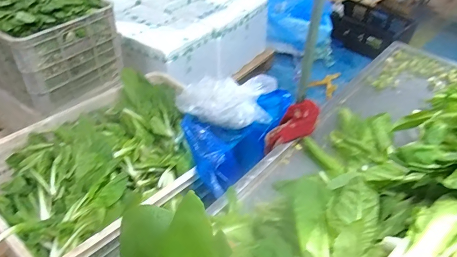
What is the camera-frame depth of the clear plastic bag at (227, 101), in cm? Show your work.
Opposite edges: (178, 94), (275, 89)
True size parallel to the image plane ~ 25.5 cm
Apparent size = sqrt((275 - 178)**2 + (94 - 89)**2) = 97 px
Focal length ~ 360 px
Distance = focal length * true size / apparent size = 360 * 25.5 / 97 = 94.6 cm
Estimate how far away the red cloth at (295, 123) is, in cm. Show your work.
Opposite edges: (265, 136), (319, 111)
True size parallel to the image plane ~ 12.6 cm
Apparent size = sqrt((319 - 265)**2 + (136 - 111)**2) = 60 px
Distance = focal length * true size / apparent size = 360 * 12.6 / 60 = 75.6 cm
